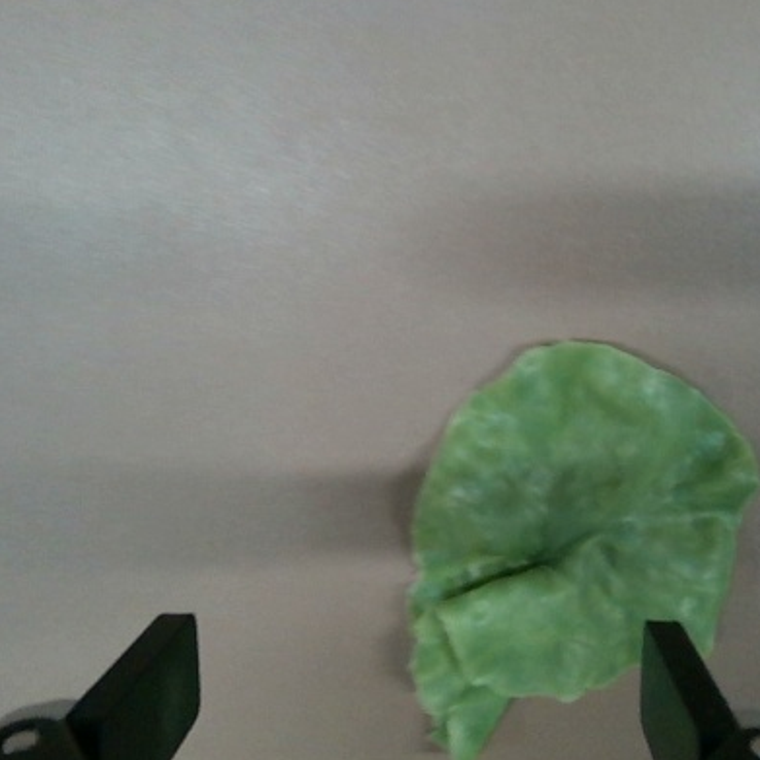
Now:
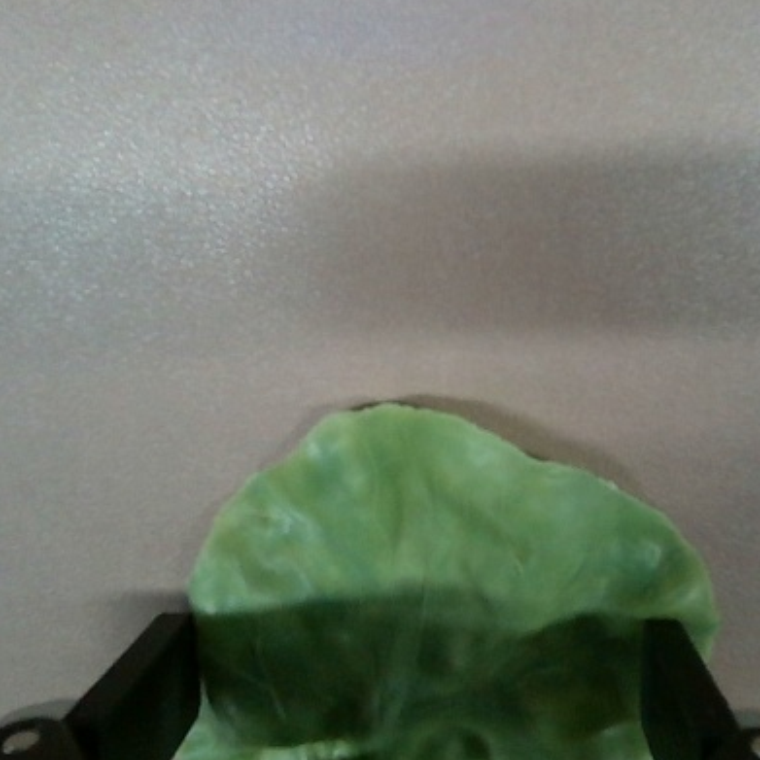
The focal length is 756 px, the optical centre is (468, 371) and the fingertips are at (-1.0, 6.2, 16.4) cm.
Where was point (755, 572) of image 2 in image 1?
out of view
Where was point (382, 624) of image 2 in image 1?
[552, 477]
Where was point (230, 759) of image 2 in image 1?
[453, 565]
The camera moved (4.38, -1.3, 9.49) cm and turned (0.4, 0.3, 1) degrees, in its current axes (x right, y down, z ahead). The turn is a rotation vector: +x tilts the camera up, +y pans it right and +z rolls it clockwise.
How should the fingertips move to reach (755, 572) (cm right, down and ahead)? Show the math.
In image 1: out of view, so can't triangulate
Estimated depth ≈ 14.5 cm
Right of the camera = (x − centre x) × depth ÷ focal length = (755 − 468) × 14.5 ÷ 756 = 5.5 cm
Down from the camera = (y − centre y) × depth ÷ focal length = (572 − 371) × 14.5 ÷ 756 = 3.9 cm
From the fingertips = (right, down, depth) − fingertips = (5.5, 3.9, 14.5) − (-1.0, 6.2, 16.4) = (6.5, -2.3, -1.9) cm
Would the fingertips close on that exact spot? no
